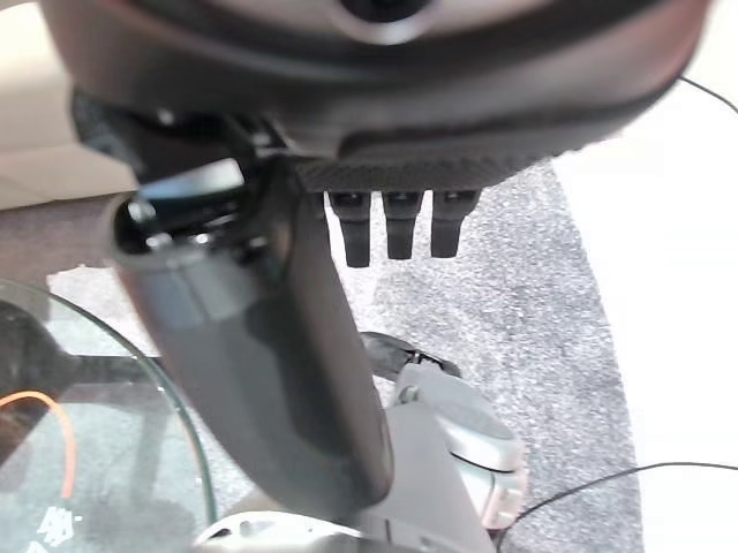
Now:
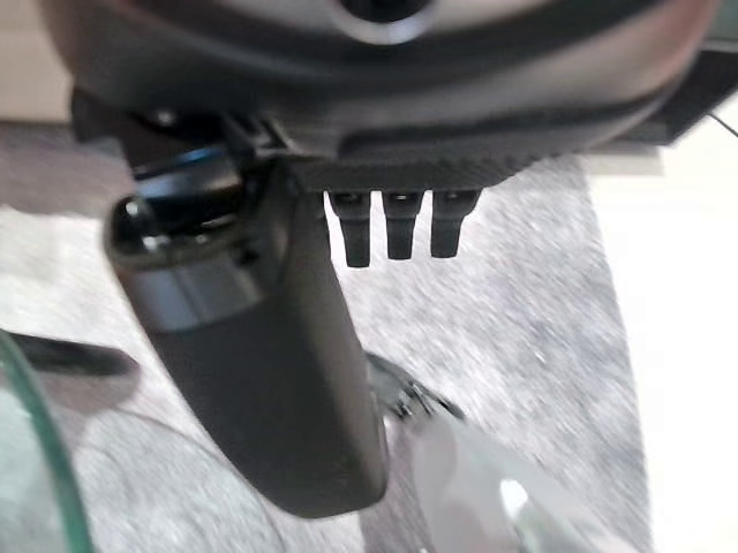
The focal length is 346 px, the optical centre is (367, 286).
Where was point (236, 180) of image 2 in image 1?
on the gripper
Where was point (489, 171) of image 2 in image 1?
on the gripper
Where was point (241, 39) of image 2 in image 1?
on the gripper
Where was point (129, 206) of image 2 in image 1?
on the gripper
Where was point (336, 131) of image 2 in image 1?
on the gripper
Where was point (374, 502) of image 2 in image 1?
on the gripper
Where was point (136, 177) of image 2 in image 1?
on the gripper
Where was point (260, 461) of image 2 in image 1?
on the gripper
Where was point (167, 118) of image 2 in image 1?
on the gripper
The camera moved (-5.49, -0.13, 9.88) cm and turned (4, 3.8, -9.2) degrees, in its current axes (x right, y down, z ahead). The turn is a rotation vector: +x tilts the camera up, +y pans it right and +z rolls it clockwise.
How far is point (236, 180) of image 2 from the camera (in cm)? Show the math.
Same point in image 1: it moves with the camera, so can't triangulate
Depth by eye ≈ 5.2 cm
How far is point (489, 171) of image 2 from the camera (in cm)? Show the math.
Same point in image 1: it moves with the camera, so can't triangulate
Depth by eye ≈ 7.2 cm
